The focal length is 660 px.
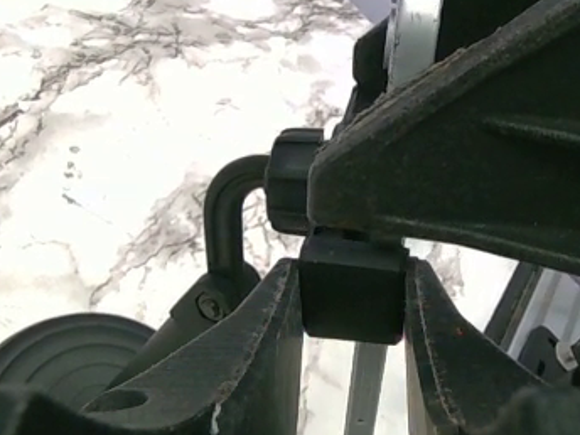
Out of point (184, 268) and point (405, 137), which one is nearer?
point (405, 137)

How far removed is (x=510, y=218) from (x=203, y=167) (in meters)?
0.34

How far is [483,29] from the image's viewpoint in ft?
0.59

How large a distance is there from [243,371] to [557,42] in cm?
6.8

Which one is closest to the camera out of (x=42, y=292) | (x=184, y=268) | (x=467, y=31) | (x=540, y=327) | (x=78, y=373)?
(x=467, y=31)

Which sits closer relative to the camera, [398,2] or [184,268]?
[398,2]

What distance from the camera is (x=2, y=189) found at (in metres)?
0.36

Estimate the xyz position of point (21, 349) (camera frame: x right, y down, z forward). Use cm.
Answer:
(-11.8, 5.9, 31.5)

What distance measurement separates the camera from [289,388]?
121 millimetres

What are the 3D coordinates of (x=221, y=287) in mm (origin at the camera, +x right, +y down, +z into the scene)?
(-19, 20, 198)

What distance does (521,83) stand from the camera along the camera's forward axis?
0.10 m

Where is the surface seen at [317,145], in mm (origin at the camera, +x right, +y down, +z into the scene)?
(8, -19, 177)

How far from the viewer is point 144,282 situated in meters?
0.37

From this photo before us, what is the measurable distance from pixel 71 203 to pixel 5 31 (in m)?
0.12

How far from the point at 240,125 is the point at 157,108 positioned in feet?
0.20

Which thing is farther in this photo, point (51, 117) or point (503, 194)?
point (51, 117)

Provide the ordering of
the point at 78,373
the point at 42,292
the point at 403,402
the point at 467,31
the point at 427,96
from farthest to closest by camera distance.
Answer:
the point at 403,402, the point at 42,292, the point at 78,373, the point at 467,31, the point at 427,96

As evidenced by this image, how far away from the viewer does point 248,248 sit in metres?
0.42

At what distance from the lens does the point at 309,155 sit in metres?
0.17

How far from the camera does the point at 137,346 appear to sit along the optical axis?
34.0cm

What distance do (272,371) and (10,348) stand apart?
9.67 inches

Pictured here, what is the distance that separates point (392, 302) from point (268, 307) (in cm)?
3.6

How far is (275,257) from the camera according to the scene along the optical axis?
1.414 feet
